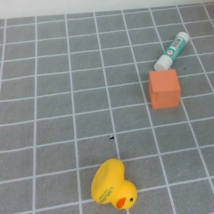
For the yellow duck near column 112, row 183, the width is 48 millimeters.
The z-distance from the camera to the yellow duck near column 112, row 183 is 337 millimeters.
